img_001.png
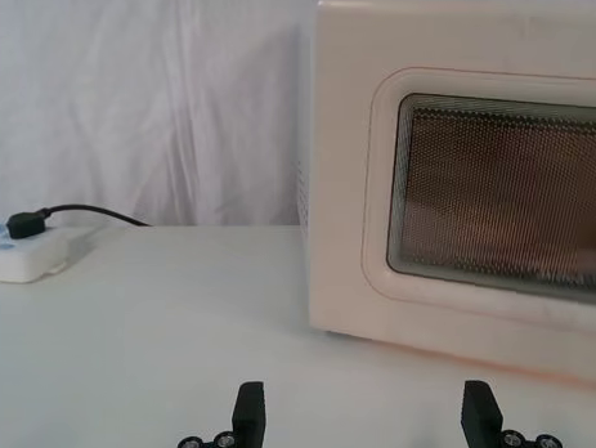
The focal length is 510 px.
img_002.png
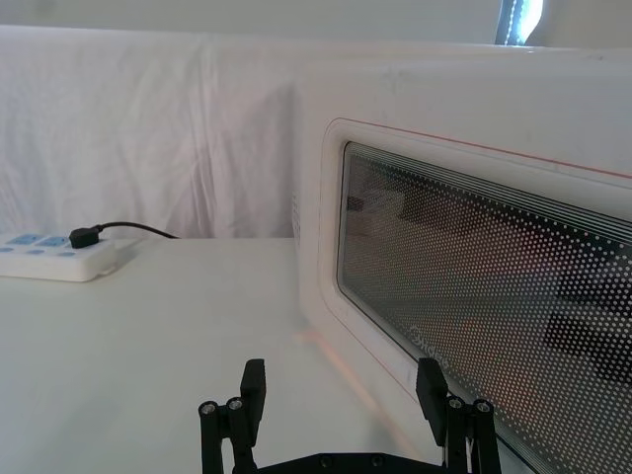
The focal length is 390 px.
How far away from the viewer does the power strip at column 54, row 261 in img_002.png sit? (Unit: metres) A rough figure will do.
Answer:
That's 0.48 metres.
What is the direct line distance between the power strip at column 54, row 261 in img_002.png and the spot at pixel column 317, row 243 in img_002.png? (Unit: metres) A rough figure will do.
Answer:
Estimated: 0.35 metres.
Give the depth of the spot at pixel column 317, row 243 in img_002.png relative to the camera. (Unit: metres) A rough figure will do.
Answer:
The spot at pixel column 317, row 243 in img_002.png sits about 0.34 metres away.
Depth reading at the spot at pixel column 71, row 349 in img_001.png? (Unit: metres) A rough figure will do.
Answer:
The spot at pixel column 71, row 349 in img_001.png sits about 0.40 metres away.
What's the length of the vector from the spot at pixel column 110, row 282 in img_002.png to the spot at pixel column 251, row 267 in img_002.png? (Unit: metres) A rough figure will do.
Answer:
It's about 0.17 metres.
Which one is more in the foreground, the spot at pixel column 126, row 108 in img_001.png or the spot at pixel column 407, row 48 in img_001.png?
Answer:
The spot at pixel column 407, row 48 in img_001.png.
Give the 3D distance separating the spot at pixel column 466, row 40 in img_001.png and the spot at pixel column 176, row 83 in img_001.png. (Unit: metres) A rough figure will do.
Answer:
That's roughly 0.42 metres.
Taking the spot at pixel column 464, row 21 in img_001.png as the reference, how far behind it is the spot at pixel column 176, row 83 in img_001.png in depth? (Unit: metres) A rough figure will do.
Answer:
0.33 metres more distance.
